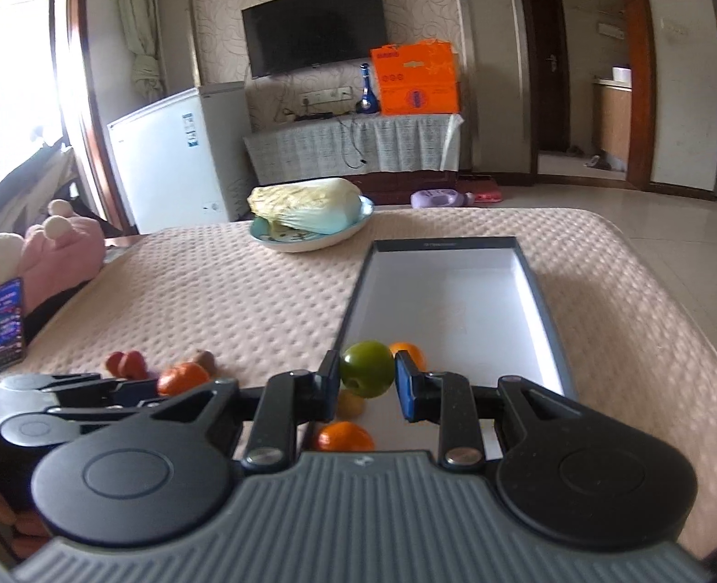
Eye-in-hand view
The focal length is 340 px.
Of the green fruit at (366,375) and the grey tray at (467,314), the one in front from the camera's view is the green fruit.
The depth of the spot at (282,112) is 2.1 meters.
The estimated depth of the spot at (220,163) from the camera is 1.7 meters.
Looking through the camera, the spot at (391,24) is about 1.6 meters away.
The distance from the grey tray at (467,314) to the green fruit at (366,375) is 0.2 meters.
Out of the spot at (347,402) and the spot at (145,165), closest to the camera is the spot at (347,402).
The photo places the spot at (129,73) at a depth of 1.7 meters.
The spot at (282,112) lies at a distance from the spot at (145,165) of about 1.0 meters.
